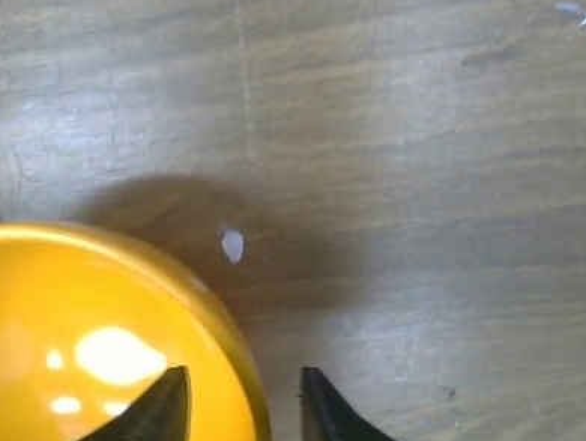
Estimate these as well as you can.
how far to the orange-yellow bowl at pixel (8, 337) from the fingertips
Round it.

3 inches

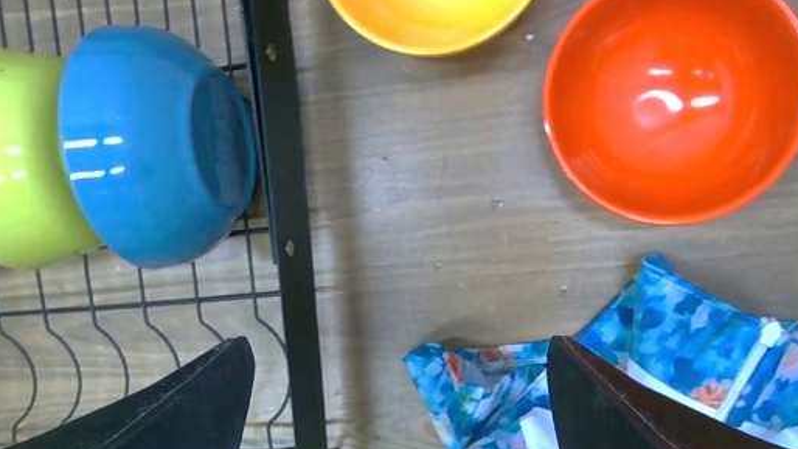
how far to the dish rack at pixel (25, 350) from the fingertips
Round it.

14 inches

